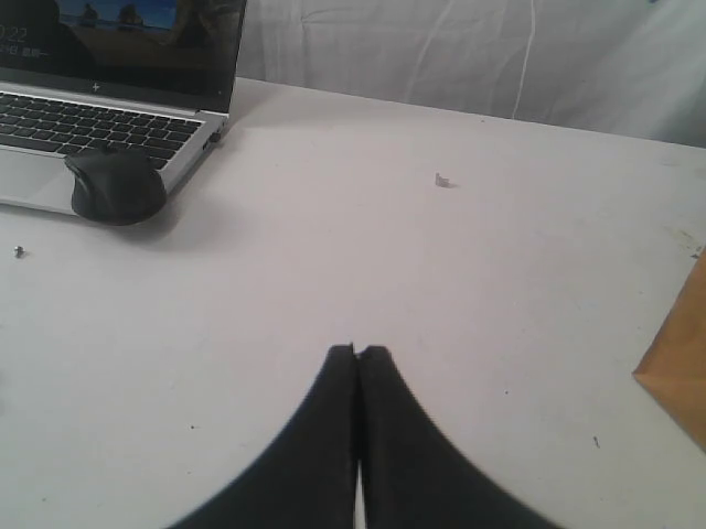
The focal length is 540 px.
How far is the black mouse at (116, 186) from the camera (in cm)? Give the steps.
Actual size ≈ 5.9 cm
Opposite edges: (111, 150), (123, 225)
Size in the image = √((123 - 111)² + (225 - 150)²) = 76 px
Depth = focal length × actual size / size in the image = 540 × 5.9 / 76 = 41.9 cm
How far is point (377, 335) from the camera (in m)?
0.365
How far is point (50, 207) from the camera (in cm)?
42.9
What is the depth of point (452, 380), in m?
0.340
